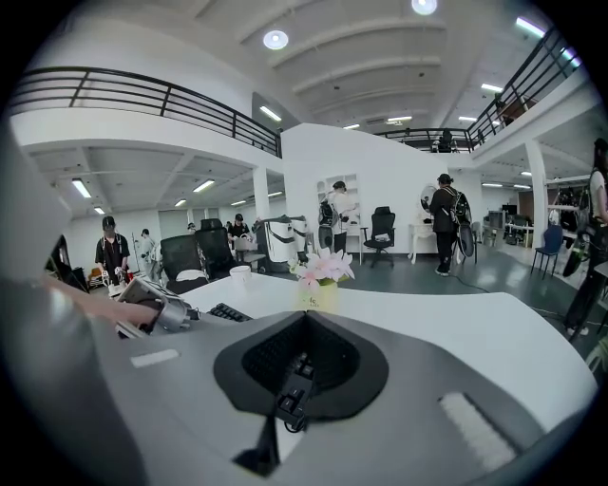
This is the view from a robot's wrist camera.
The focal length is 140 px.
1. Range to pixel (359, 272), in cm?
220.3
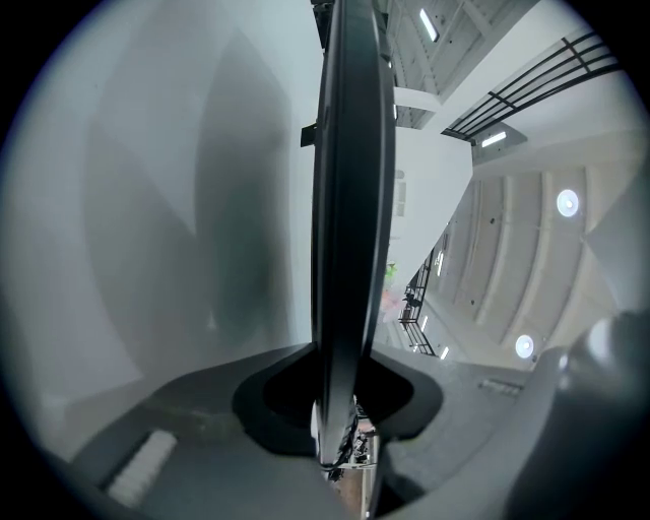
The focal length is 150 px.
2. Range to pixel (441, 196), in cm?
245.0
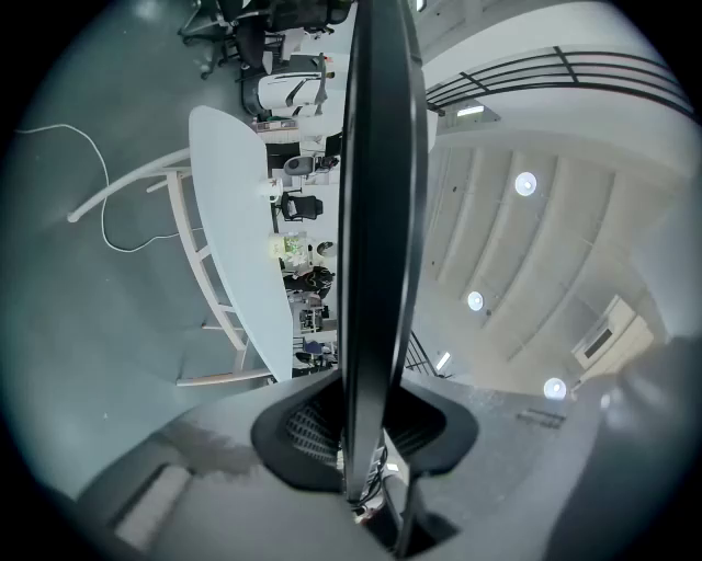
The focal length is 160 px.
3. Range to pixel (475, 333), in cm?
446.7
